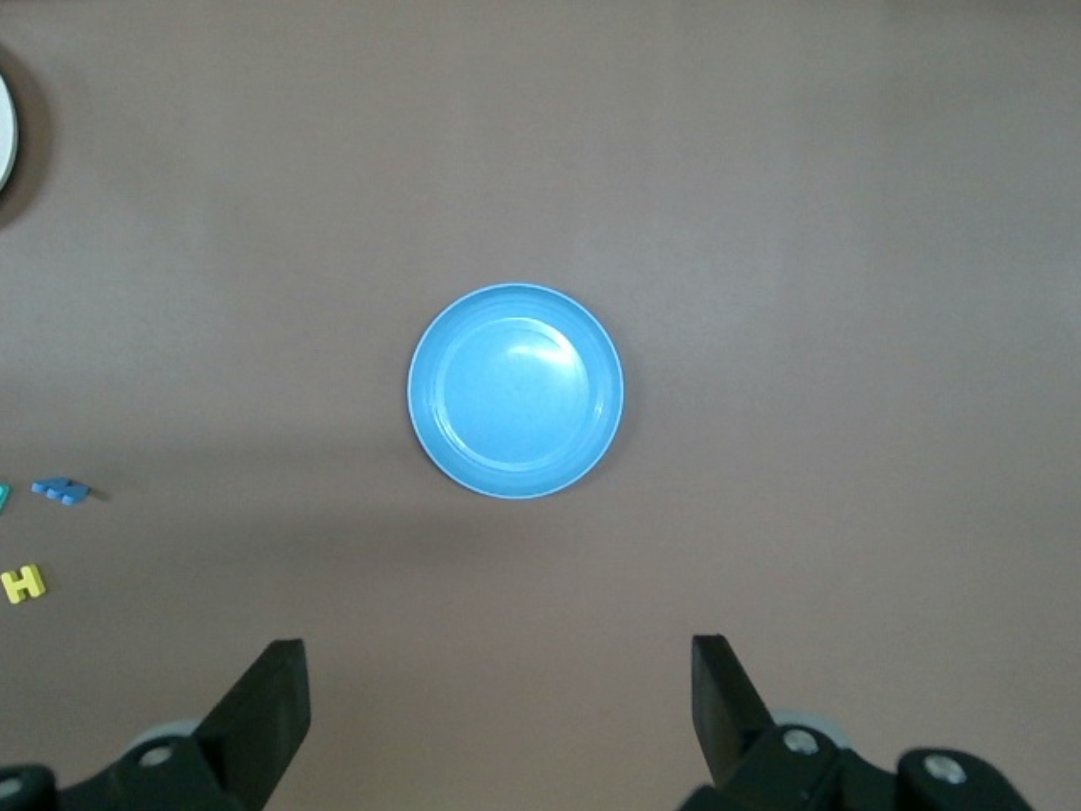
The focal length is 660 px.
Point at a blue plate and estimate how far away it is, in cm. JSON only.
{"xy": [516, 375], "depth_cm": 61.5}
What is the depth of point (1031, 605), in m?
0.638
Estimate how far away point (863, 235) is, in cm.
61.2
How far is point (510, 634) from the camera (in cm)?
63.7
